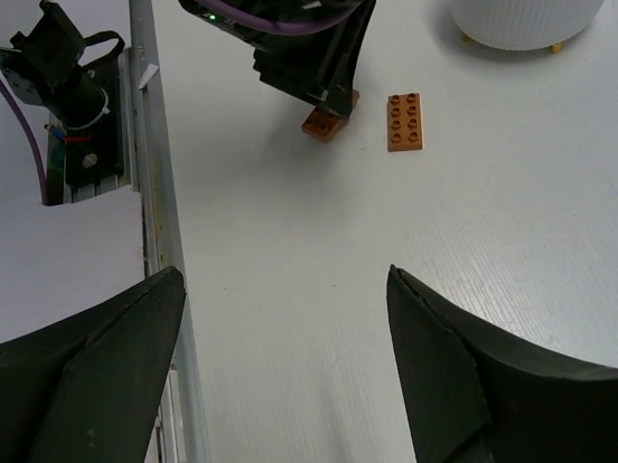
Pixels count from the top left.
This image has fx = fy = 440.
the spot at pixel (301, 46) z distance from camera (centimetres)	35
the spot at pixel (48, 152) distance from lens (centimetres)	55
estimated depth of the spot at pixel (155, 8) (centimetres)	63
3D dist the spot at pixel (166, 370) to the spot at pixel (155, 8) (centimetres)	65
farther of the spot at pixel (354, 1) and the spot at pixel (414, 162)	spot at pixel (414, 162)
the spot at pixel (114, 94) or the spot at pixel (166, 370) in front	spot at pixel (166, 370)
